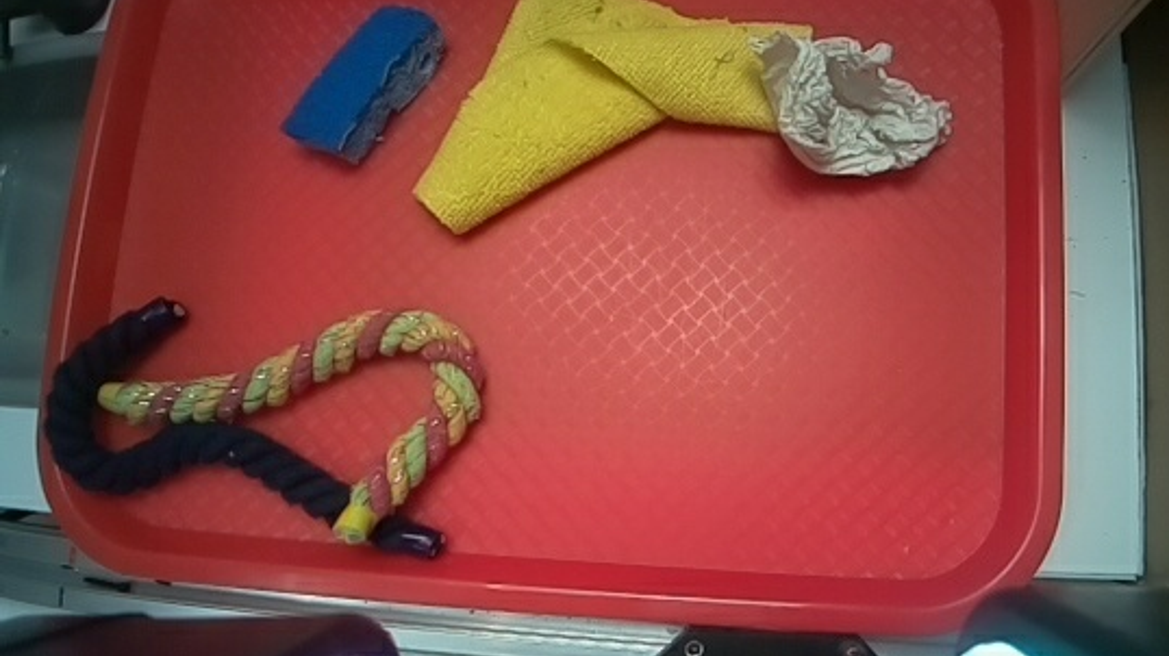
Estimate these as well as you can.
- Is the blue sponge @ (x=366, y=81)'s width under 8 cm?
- Yes.
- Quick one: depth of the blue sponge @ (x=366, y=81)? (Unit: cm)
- About 28.7 cm.
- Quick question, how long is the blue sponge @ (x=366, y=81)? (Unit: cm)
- About 7.4 cm.
